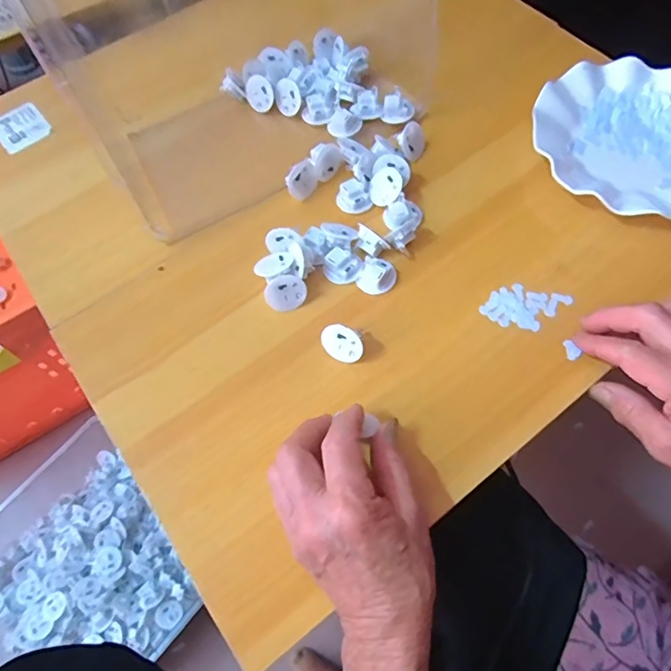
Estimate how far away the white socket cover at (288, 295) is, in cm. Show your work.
Endpoints: (263, 293), (307, 293)
Actual size ~ 3.5 cm
Size in pixels = 307 - 263 = 44 px
Focal length ~ 510 px
Depth = focal length * actual size / size in pixels = 510 * 3.5 / 44 = 40.6 cm
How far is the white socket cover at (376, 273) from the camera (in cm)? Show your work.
Endpoints: (384, 259), (369, 295)
Actual size ~ 3.1 cm
Size in pixels = sqrt((384 - 369)**2 + (295 - 259)**2) = 39 px
Depth = focal length * actual size / size in pixels = 510 * 3.1 / 39 = 40.5 cm
